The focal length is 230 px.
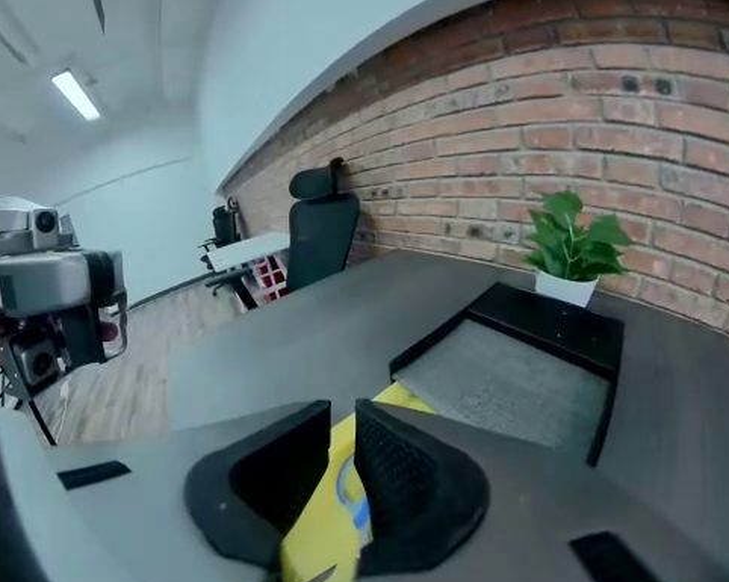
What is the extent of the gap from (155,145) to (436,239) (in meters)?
3.93

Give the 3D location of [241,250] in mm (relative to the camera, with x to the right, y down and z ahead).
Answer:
(-782, -262, 1318)

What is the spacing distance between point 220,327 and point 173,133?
12.358 feet

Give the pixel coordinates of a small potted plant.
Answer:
(578, 247)

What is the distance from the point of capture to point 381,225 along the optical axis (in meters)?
0.84

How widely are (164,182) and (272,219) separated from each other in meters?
2.43

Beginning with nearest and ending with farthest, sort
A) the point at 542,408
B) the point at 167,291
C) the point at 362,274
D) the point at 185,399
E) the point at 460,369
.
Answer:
the point at 542,408
the point at 460,369
the point at 185,399
the point at 362,274
the point at 167,291

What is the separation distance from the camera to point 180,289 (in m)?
2.99

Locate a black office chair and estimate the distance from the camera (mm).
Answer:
[319,241], 906 mm

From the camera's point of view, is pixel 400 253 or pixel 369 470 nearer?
pixel 369 470

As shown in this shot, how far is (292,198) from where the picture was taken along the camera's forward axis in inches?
51.58

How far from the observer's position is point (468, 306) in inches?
11.72

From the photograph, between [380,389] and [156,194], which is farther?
[156,194]

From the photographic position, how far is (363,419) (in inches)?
3.75

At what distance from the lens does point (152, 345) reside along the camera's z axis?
5.614ft

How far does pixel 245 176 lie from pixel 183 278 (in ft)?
7.27

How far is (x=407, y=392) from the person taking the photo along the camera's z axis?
23.4 centimetres

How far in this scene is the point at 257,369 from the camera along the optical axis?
0.34m

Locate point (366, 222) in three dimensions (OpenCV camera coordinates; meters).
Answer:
(0.011, -0.274, 0.898)

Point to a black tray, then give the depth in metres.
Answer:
(519, 374), 0.204 metres
